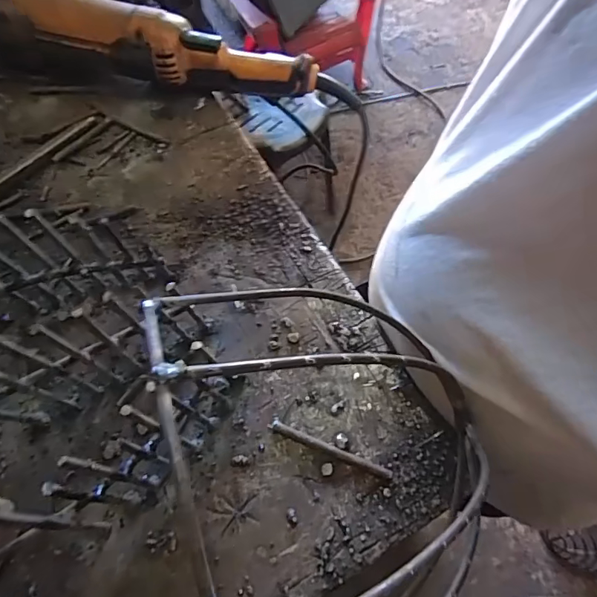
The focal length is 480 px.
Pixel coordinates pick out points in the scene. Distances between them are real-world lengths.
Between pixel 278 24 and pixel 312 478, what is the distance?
1.43 metres

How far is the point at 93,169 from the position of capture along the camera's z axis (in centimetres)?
45.2

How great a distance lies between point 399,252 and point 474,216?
7.9cm

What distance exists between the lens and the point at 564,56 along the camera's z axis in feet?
0.65

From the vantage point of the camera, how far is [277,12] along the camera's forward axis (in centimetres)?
141.5

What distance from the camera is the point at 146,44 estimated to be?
438 mm

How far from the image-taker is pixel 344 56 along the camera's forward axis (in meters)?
1.54

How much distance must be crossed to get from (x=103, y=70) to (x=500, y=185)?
418mm

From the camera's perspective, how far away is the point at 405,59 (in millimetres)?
1818

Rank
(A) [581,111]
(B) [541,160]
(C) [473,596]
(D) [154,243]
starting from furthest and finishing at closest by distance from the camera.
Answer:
(C) [473,596] → (D) [154,243] → (B) [541,160] → (A) [581,111]

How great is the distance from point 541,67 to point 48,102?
0.47 metres

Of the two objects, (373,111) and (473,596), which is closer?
(473,596)

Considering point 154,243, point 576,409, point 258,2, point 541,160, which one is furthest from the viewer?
point 258,2

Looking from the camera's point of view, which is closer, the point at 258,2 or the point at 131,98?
the point at 131,98

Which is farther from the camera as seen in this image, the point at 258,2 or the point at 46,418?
the point at 258,2

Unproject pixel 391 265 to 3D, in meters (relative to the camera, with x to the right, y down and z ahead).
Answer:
(0.066, -0.023, 0.338)

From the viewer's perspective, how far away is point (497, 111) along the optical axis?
0.25 meters

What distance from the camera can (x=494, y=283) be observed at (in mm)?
261

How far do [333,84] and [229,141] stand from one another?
112 mm

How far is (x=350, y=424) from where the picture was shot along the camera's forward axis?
1.135 feet

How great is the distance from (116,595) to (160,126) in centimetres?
39.8

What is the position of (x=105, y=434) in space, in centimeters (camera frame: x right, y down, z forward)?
(-14.1, 10.0, 34.9)

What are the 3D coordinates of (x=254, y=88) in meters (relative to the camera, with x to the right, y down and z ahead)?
(-0.043, -0.205, 0.467)
